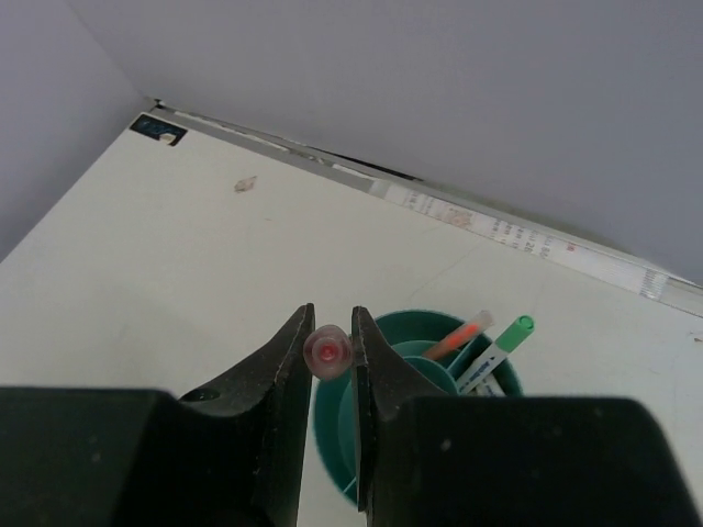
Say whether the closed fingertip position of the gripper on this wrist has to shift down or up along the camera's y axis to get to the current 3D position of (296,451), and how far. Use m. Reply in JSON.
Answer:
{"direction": "down", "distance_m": 0.024}

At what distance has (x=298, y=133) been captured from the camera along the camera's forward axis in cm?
58.5

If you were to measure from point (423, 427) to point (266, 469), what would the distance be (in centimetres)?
4.0

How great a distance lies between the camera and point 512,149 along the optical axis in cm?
40.9

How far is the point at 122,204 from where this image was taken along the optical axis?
23.47 inches

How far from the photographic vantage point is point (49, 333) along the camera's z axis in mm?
518

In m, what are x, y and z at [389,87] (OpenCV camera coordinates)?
(0.037, -0.180, 0.422)

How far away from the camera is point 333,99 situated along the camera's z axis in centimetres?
48.5

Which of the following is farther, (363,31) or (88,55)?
(88,55)

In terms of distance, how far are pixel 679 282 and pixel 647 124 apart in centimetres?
18.2

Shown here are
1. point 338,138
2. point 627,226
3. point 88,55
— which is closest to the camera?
point 627,226

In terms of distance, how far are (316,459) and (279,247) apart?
0.236 m

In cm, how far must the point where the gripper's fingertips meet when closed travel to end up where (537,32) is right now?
27.1

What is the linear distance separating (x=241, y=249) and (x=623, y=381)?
1.355 ft

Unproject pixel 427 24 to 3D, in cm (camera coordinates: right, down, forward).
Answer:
(6.0, -19.4, 33.8)

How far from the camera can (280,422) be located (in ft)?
0.244

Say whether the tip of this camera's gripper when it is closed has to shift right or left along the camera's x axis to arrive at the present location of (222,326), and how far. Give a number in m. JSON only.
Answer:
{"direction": "left", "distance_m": 0.136}

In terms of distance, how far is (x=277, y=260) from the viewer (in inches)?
19.59

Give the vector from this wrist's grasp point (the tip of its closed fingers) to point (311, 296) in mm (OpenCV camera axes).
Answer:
(-37, 13, 317)

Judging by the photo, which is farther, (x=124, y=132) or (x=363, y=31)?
(x=124, y=132)

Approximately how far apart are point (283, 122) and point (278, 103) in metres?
0.034

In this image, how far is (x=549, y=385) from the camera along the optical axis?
37.6 cm

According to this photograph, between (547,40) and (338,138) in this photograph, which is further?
(338,138)

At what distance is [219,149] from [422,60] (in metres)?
0.341

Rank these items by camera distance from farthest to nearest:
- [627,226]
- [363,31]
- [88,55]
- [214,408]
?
1. [88,55]
2. [627,226]
3. [363,31]
4. [214,408]

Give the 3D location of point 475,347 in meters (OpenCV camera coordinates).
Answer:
(0.092, 0.058, 0.321)

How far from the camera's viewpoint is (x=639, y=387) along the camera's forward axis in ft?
1.181
